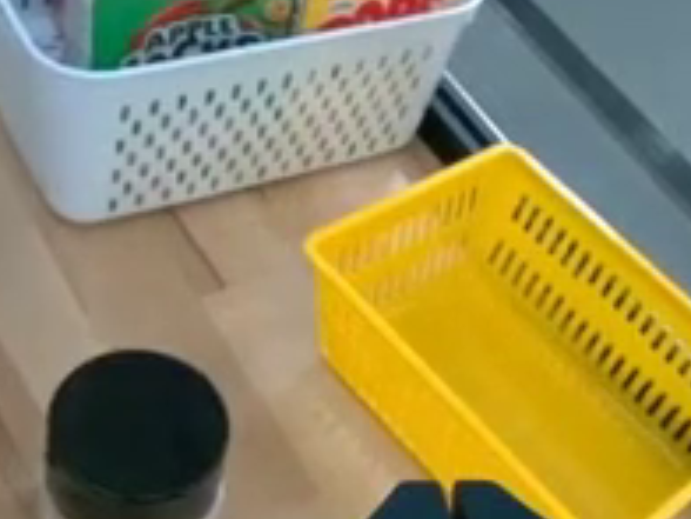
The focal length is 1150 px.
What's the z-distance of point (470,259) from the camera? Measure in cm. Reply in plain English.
Estimated at 47.5 cm.

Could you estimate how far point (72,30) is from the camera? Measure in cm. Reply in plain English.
42.3 cm.

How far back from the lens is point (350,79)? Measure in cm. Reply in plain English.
Close to 46.3 cm.

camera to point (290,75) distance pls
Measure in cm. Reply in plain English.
44.1 cm from the camera.

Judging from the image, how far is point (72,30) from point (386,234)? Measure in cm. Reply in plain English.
Around 13.5 cm, point to point.

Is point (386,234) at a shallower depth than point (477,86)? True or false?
true

